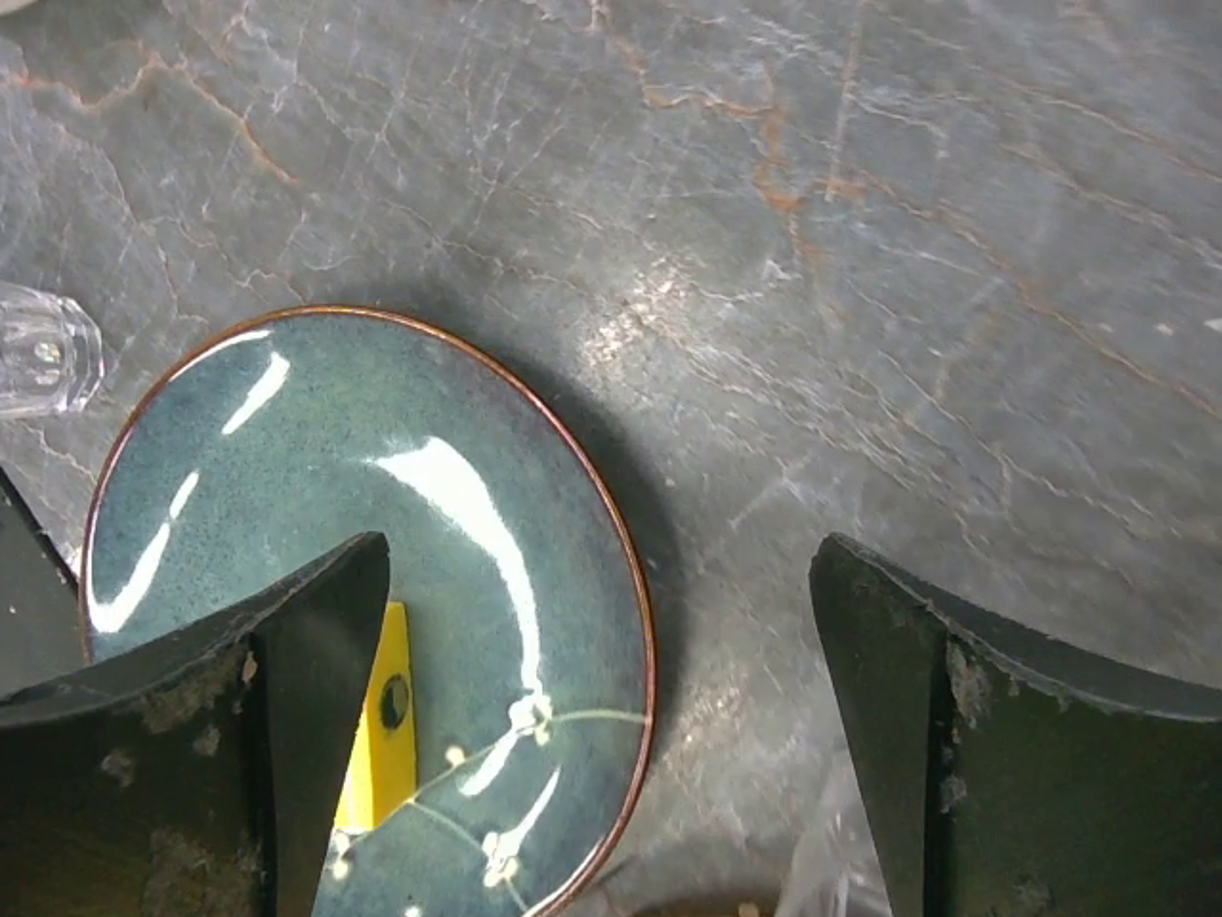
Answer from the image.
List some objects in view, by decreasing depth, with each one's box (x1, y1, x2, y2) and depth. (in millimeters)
clear plastic object: [0, 281, 105, 418]; 278 mm
green ceramic plate: [82, 308, 655, 917]; 250 mm
yellow block: [334, 602, 416, 833]; 229 mm
clear plastic object: [775, 749, 892, 917]; 221 mm

